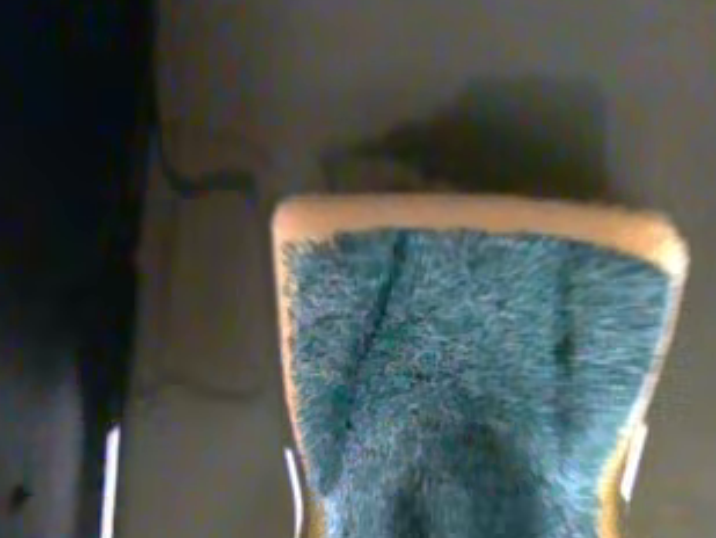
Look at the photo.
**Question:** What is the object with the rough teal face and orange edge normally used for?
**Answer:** It is normally used for scrubbing and cleaning.

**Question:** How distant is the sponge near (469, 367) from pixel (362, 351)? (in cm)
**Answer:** 1.4

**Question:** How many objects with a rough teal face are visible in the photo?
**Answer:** There is one such object.

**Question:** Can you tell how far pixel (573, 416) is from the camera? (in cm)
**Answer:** 9.4

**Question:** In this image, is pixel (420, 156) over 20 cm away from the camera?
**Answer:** No

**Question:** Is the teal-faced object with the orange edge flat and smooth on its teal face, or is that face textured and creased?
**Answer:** Textured and creased

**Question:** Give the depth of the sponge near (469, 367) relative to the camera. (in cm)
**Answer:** 9.4

